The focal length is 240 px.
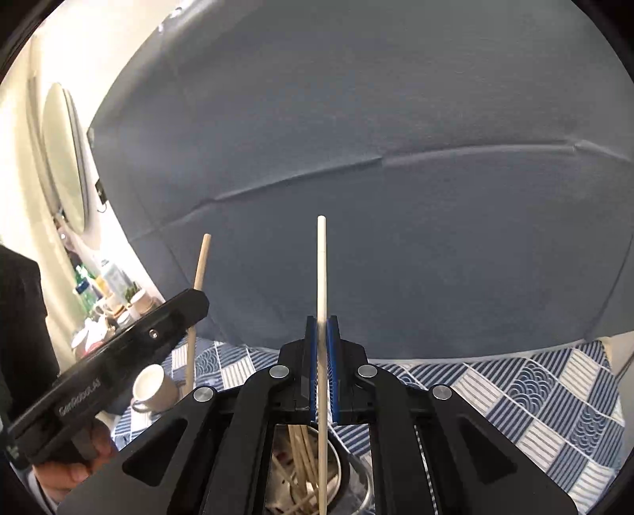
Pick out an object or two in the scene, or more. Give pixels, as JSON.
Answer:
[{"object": "white chopstick", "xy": [321, 269]}, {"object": "metal holder", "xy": [358, 475]}]

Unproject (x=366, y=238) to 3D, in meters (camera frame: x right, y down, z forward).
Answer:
(0.053, -0.027, 0.254)

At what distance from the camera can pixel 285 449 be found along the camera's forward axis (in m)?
0.188

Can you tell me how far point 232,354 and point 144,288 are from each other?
0.338 m

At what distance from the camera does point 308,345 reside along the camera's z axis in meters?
0.093

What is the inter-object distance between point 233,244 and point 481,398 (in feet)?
1.395

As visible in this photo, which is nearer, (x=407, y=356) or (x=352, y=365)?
(x=352, y=365)

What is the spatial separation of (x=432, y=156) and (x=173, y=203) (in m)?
0.352

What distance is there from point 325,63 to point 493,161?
173 mm

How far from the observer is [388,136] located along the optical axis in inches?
7.31

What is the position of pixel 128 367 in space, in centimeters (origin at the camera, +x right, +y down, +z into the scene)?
(-7.6, 4.2, 7.0)

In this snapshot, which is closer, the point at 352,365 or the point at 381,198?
the point at 352,365

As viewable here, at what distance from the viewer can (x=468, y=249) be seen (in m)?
0.218

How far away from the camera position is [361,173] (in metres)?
0.214

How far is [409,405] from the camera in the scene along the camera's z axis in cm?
6.6

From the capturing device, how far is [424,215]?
0.710 feet

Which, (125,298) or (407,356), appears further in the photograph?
(125,298)

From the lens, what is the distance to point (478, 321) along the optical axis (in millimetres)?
266
